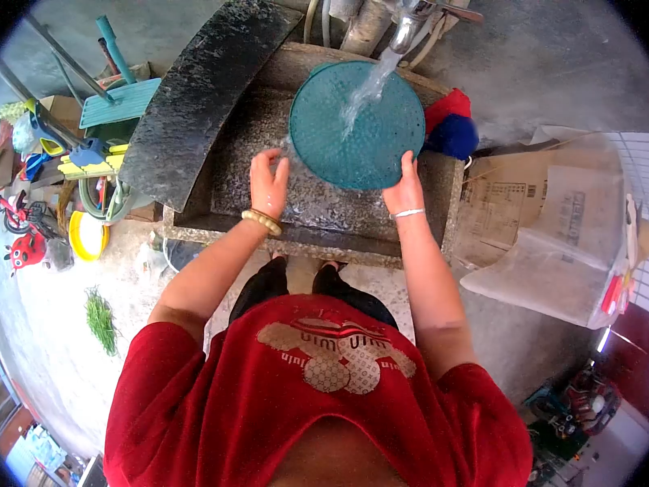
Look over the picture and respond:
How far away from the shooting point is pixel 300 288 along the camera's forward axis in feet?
4.061

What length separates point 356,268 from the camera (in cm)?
126.4

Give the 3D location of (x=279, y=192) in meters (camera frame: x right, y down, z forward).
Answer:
(-0.073, -0.083, 0.391)

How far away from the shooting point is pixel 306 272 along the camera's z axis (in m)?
1.275

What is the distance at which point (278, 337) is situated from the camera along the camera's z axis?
24.2 cm

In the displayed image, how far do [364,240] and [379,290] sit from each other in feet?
2.289

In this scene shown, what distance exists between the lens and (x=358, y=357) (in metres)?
0.244

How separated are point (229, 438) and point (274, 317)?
0.559 feet

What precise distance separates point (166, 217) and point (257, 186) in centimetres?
21.8

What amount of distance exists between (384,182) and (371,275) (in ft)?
2.992

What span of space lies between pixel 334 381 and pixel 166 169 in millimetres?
464

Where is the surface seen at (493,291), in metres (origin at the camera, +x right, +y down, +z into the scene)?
(0.631, 0.175, 0.761)

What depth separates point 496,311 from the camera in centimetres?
130.6

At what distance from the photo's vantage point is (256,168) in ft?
1.315

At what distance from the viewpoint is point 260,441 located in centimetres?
12.5

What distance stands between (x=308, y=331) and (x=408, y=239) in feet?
0.796

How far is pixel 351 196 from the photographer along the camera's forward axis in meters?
0.686

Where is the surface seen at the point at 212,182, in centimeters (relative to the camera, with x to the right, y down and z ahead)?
(-30.7, -17.0, 62.1)
